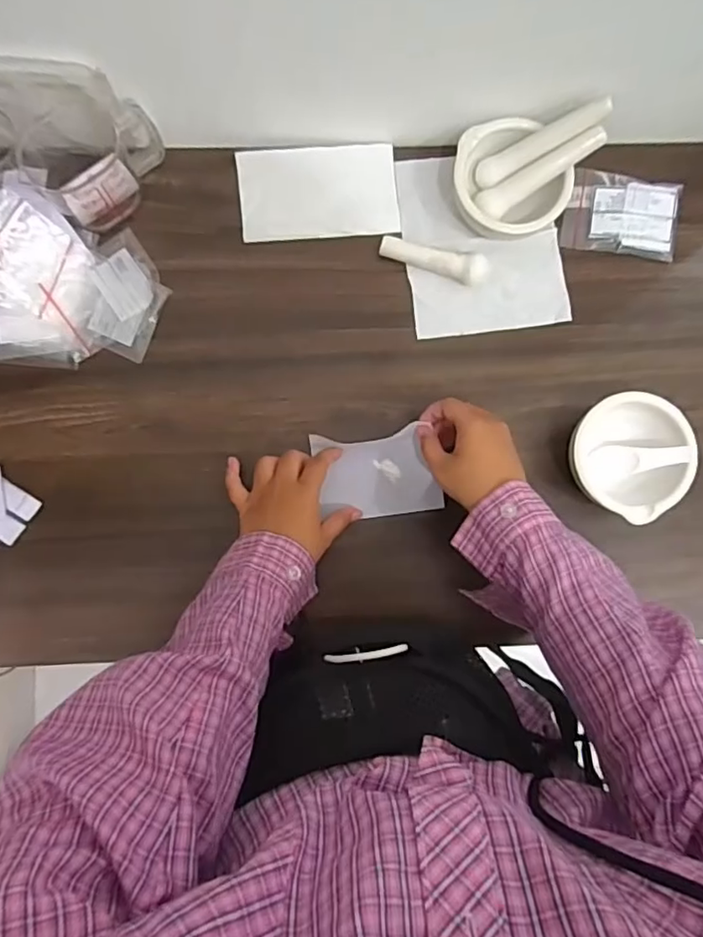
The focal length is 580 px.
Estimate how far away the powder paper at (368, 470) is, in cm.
49.7
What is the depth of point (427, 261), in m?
0.493
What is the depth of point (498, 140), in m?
0.474
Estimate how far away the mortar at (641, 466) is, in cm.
48.6
